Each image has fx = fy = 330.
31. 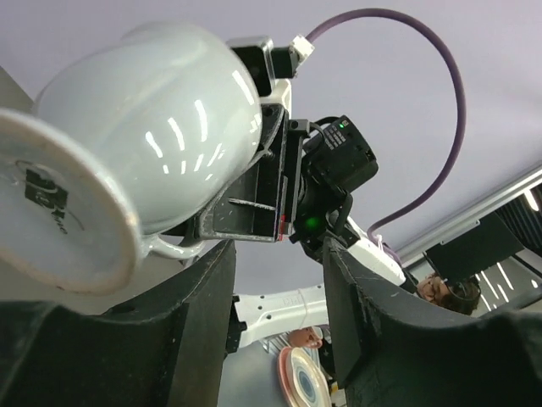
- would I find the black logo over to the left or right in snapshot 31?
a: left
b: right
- a
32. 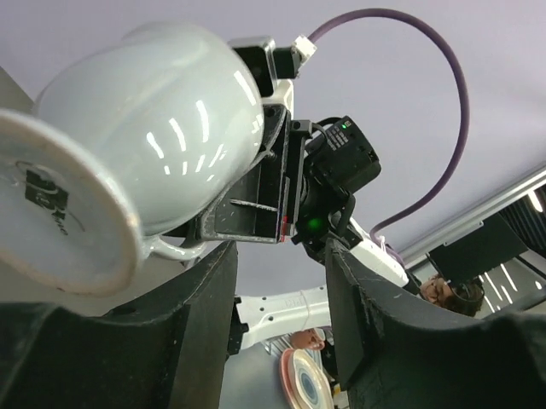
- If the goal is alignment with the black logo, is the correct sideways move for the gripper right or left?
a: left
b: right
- a
